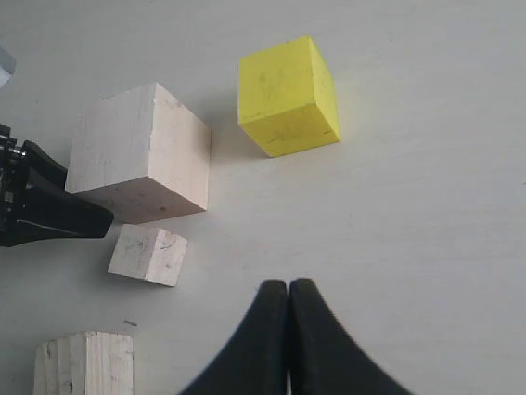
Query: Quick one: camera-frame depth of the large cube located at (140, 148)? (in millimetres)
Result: 334 mm.
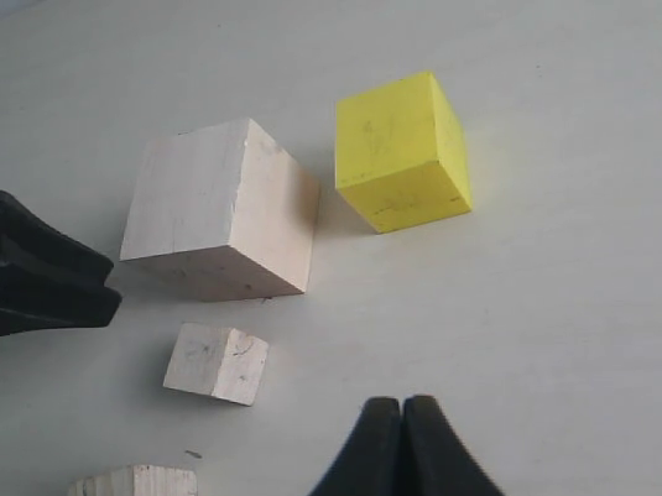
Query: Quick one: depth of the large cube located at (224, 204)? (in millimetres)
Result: 332 mm.
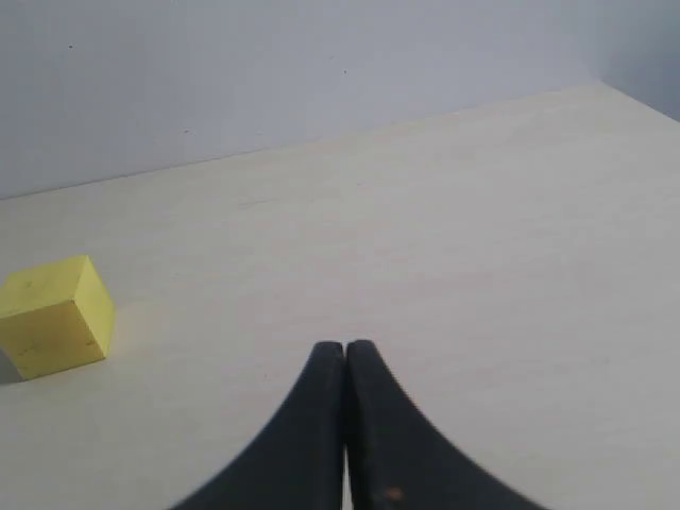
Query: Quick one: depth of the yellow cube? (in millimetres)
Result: 368 mm.
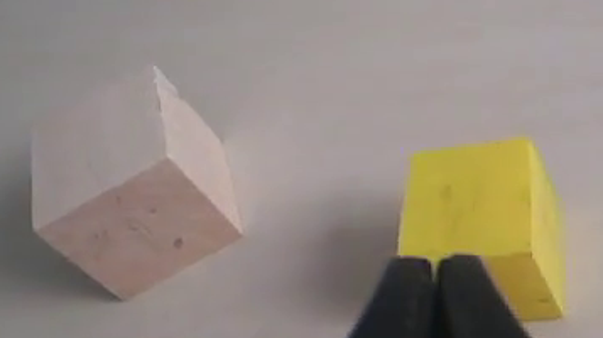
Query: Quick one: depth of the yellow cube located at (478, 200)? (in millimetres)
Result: 368 mm.
